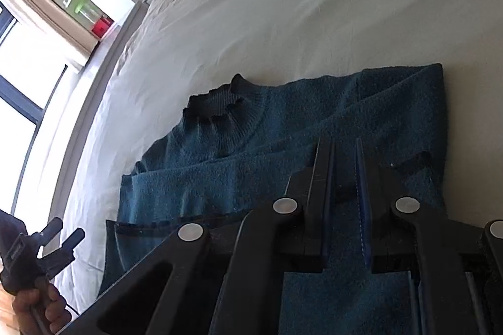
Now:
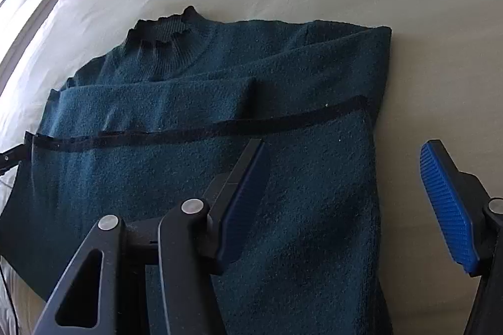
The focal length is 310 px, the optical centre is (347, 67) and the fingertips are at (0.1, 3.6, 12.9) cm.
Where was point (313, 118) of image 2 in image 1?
[381, 180]
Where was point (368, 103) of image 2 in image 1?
[432, 158]
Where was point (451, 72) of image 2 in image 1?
out of view
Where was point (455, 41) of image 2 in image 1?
out of view
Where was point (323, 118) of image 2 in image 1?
[391, 179]
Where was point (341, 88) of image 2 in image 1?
[403, 142]
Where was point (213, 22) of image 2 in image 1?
[263, 87]
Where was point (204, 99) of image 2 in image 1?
[271, 173]
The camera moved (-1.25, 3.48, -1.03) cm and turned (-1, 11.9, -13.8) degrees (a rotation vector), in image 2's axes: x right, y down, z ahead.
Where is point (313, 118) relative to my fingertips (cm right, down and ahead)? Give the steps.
Match in image 1: (381, 180)
Lens distortion: too large to triangulate
Estimated depth ≈ 20.3 cm
Right of the camera = (x - centre x) * depth / focal length = (313 - 347) * 20.3 / 310 = -2.2 cm
Down from the camera = (y - centre y) * depth / focal length = (118 - 67) * 20.3 / 310 = 3.3 cm
Offset = (right, down, depth) - fingertips = (-2.2, 3.3, 20.3) - (0.1, 3.6, 12.9) = (-2.3, -0.3, 7.4) cm
Between the fingers? no
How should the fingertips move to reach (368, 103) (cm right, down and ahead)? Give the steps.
Match in image 1: (432, 158)
Lens distortion: too large to triangulate
Estimated depth ≈ 20.2 cm
Right of the camera = (x - centre x) * depth / focal length = (368 - 347) * 20.2 / 310 = 1.4 cm
Down from the camera = (y - centre y) * depth / focal length = (103 - 67) * 20.2 / 310 = 2.3 cm
Offset = (right, down, depth) - fingertips = (1.4, 2.3, 20.2) - (0.1, 3.6, 12.9) = (1.3, -1.3, 7.3) cm
Between the fingers? no
